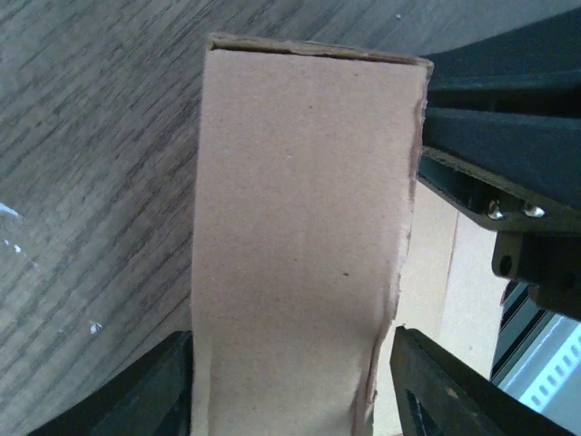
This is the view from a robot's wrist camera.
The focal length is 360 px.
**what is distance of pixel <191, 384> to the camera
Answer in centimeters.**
7.2 centimeters.

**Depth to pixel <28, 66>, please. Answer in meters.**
0.135 meters.

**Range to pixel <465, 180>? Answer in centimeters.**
12.6 centimeters.

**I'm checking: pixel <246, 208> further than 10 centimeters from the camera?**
No.

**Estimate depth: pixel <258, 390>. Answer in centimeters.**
8.6 centimeters.

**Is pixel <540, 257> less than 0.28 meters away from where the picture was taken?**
Yes.

